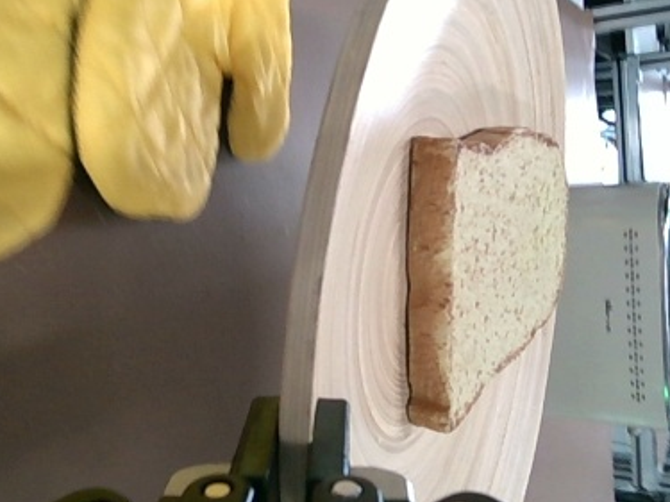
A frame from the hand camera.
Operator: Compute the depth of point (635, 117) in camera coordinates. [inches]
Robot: 71.9 in
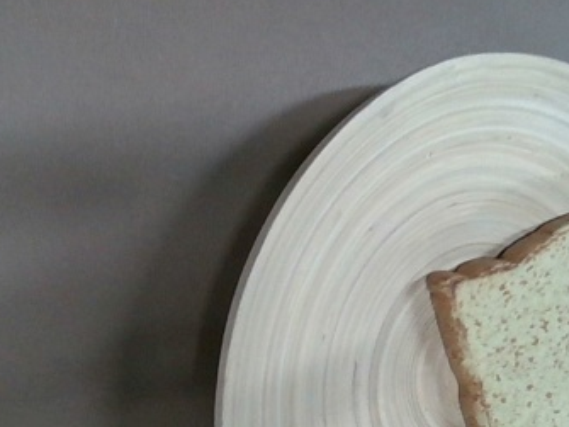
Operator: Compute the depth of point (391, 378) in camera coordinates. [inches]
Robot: 11.9 in
